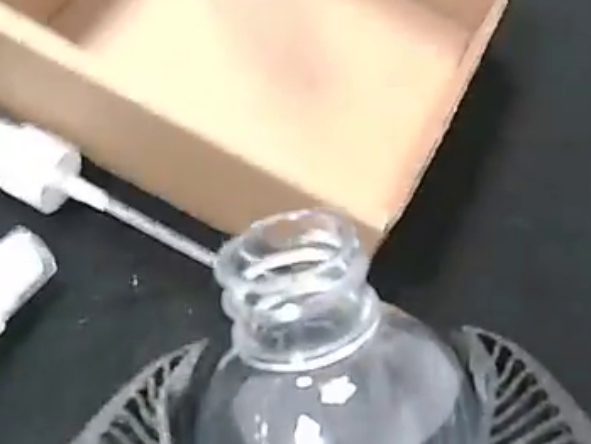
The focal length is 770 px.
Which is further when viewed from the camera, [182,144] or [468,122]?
[468,122]

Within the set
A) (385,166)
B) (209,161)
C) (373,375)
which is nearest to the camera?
(373,375)

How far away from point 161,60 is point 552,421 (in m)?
0.250

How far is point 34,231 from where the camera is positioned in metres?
0.272

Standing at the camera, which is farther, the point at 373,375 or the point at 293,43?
the point at 293,43

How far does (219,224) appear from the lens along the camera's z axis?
283 mm

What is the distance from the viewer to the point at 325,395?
0.108 meters

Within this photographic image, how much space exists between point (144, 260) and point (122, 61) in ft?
0.287

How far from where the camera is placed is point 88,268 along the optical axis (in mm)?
269

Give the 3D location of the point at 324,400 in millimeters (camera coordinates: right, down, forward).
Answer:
(4, 25, 108)

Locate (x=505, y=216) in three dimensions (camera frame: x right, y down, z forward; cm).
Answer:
(8.5, -0.3, 30.5)

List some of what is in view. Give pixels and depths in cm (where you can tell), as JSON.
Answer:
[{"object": "clear bottle", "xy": [320, 414]}, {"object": "cardboard box", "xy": [236, 43], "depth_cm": 32.8}]

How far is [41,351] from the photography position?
0.831ft

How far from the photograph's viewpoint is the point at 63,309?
10.28 inches

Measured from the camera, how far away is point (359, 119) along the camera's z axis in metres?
0.321

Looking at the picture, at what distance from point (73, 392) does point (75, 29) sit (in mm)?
146

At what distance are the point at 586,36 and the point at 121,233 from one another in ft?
0.774

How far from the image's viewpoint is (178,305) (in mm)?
267
